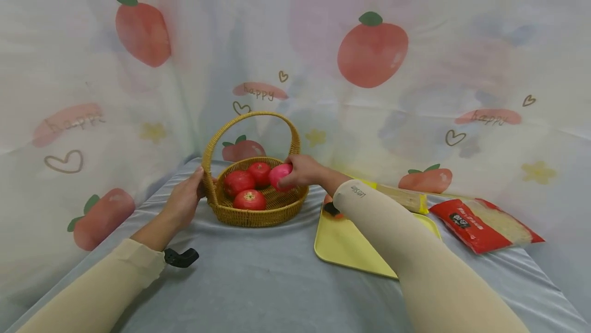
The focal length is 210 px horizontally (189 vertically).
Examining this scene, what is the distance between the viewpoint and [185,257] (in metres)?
0.39

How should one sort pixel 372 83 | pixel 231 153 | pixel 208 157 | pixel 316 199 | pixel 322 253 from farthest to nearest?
pixel 231 153 → pixel 316 199 → pixel 372 83 → pixel 322 253 → pixel 208 157

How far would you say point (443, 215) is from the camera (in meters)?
0.59

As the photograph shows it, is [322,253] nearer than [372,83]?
Yes

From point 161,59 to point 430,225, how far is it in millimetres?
875

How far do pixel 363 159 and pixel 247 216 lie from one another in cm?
39.9

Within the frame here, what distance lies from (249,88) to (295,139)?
20.0 cm

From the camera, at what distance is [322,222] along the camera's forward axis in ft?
1.85

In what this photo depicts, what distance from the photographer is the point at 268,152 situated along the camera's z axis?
71.4 centimetres

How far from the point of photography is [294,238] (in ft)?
1.67

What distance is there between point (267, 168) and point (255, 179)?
2.21 inches

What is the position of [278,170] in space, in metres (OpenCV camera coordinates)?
(-0.038, 0.013, 0.535)

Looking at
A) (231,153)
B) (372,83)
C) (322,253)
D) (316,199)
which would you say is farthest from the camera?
(231,153)

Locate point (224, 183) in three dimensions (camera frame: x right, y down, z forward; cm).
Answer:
(-19.3, 5.4, 59.5)

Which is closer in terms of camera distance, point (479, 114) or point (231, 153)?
point (479, 114)

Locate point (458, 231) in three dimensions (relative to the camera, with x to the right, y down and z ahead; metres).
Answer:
(0.413, 0.182, 0.539)

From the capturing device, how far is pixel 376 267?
1.512 ft

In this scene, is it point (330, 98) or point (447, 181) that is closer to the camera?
point (330, 98)

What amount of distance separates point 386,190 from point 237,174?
44.2 cm

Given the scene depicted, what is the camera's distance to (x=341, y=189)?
0.40 metres

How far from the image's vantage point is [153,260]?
1.138 feet

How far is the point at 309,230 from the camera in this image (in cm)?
53.0

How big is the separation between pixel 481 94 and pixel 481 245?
39.2 cm
